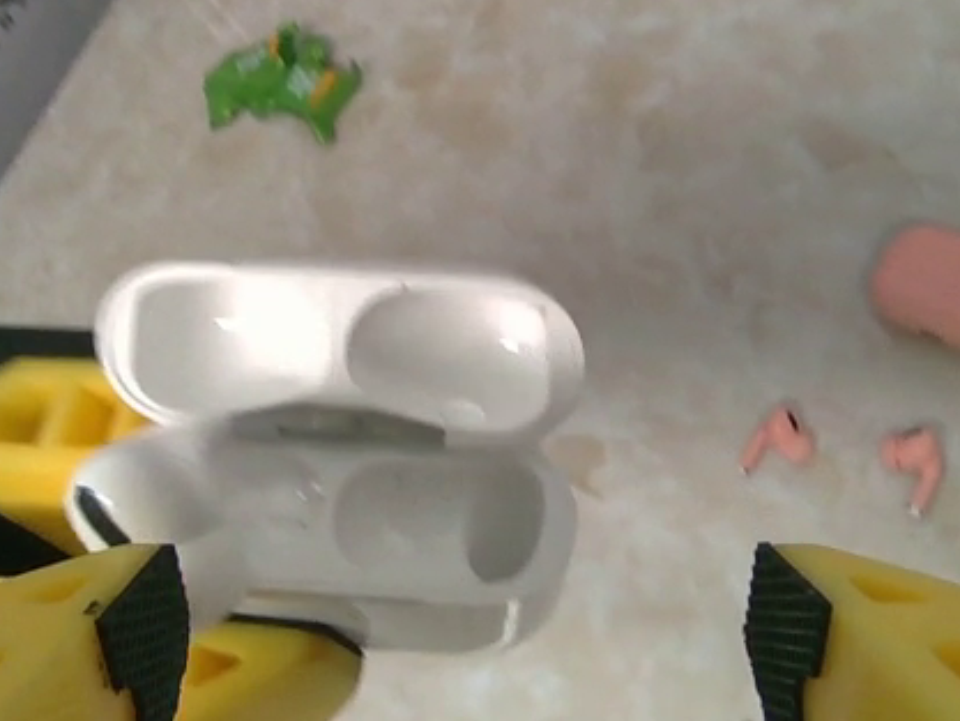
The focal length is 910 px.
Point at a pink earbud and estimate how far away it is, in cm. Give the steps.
Pixel: (910, 450)
Edge pixels: (901, 431), (934, 492)
Span in the image = sqrt((934 - 901)^2 + (492 - 431)^2) = 69 px
True span: about 2.4 cm
Distance = focal length * true span / span in the image = 910 * 2.4 / 69 = 31.7 cm
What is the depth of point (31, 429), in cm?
13.4
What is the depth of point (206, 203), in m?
0.593
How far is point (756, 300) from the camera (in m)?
0.407
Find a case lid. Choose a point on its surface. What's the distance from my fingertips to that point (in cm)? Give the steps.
Where the fingertips would meet: at (469, 589), depth: about 9.3 cm
Case lid: at (470, 358), depth: about 11.2 cm
Ahead = object depth - fingertip depth = 11.2 - 9.3 = 1.9 cm
Right of the fingertips: about 0.0 cm
Down from the fingertips: about -2.2 cm
Total distance = sqrt(ahead^2 + right^2 + down^2) = sqrt(1.9^2 + 0.0^2 + (-2.2)^2) = 2.9 cm
